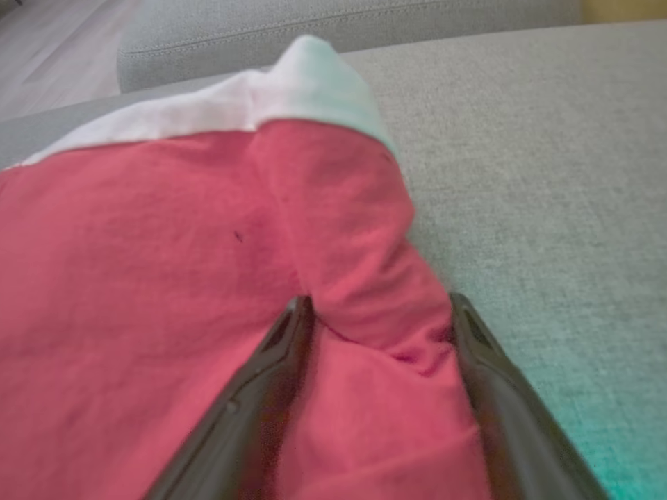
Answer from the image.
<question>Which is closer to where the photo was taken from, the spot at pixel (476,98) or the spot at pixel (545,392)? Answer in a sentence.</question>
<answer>That would be the spot at pixel (545,392).</answer>
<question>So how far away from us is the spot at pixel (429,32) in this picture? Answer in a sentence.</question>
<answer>The depth is 36.5 centimetres.</answer>
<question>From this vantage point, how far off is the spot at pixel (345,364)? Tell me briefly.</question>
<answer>8.7 centimetres, roughly.</answer>
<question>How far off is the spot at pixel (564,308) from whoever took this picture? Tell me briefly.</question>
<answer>Around 8.8 centimetres.</answer>
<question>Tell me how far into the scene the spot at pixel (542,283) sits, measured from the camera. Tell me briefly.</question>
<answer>9.4 centimetres, roughly.</answer>
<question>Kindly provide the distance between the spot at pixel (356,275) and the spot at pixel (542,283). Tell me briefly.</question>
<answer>5.6 centimetres</answer>
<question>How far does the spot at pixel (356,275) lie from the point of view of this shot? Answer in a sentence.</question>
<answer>It's roughly 8.7 centimetres from the lens.</answer>
